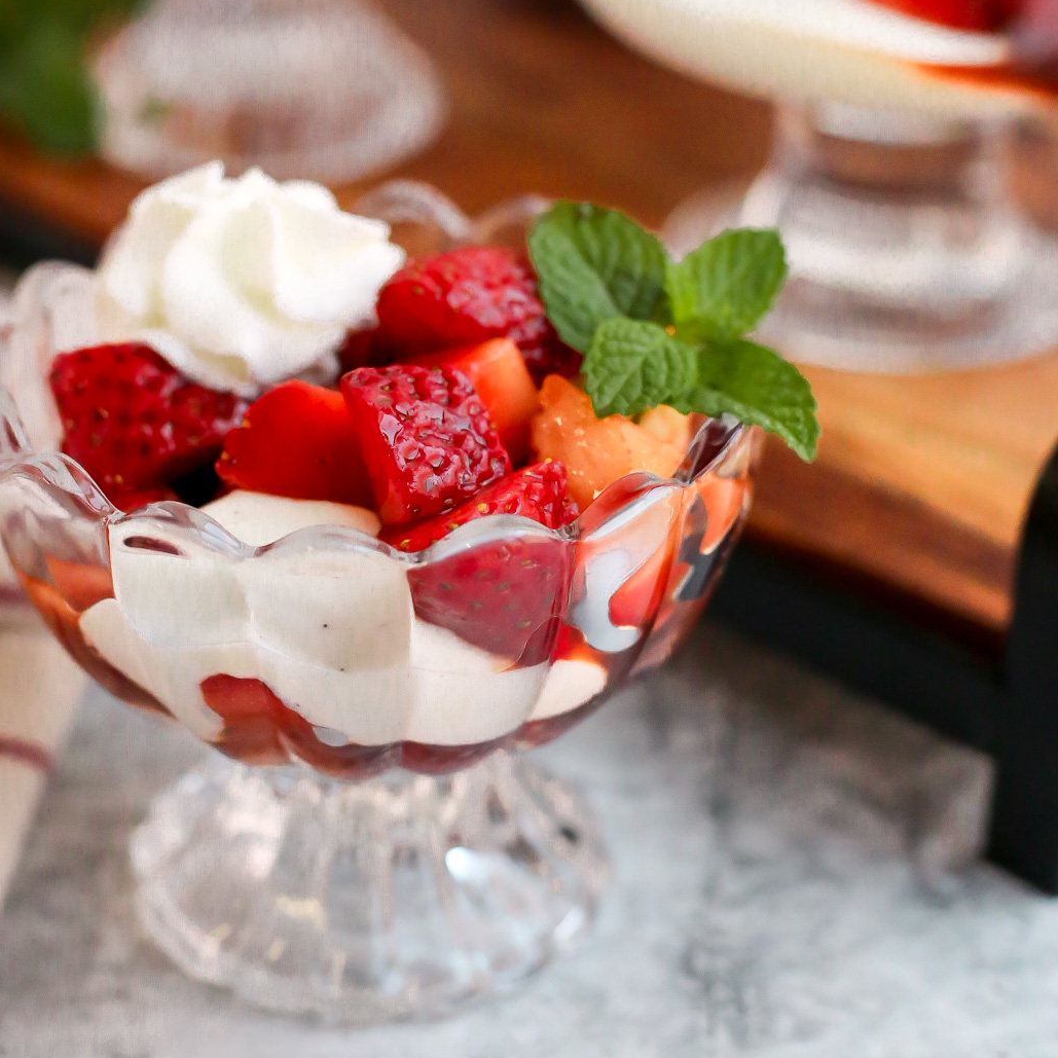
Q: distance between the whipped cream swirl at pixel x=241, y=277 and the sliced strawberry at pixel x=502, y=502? My estimate is 5.5 centimetres.
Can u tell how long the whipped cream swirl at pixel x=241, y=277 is around 4.2 centimetres
